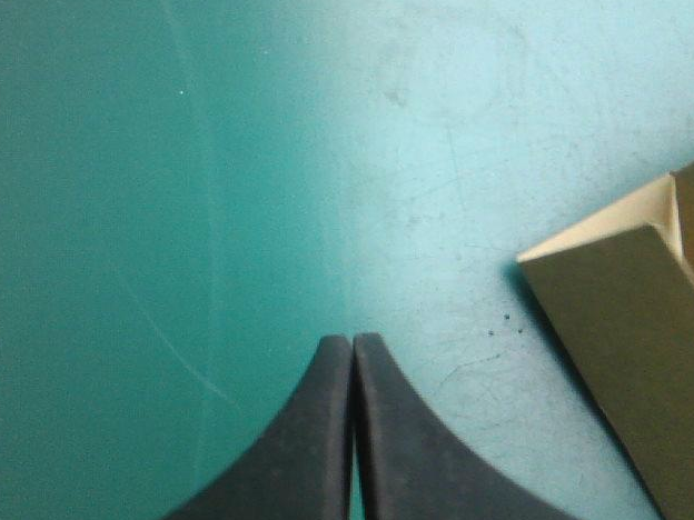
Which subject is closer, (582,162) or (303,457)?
(303,457)

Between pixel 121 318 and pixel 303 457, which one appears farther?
pixel 121 318

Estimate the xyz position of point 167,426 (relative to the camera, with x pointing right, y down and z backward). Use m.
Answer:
(-0.102, 0.094, -0.319)

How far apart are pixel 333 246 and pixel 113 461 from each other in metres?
0.173

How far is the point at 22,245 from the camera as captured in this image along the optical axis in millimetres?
338

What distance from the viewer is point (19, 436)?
321mm

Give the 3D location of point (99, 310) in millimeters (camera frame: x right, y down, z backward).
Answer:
(-147, 30, -330)

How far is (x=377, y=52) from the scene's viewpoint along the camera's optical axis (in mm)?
350

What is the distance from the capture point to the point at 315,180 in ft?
1.108

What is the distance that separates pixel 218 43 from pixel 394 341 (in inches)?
8.70

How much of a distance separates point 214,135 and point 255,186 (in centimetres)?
4.3

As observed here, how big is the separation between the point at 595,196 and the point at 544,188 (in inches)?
1.18

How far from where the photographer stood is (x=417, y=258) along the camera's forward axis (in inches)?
12.94

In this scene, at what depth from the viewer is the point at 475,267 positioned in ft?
1.073

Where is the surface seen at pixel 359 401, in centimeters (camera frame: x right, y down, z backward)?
(0.2, 2.4, -9.6)

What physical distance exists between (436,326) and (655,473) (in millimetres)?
134

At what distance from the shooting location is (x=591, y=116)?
0.338 meters

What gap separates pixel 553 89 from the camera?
1.121 ft

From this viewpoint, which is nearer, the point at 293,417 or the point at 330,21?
the point at 293,417

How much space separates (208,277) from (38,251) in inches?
4.16

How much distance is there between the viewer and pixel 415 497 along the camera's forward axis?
0.064 metres
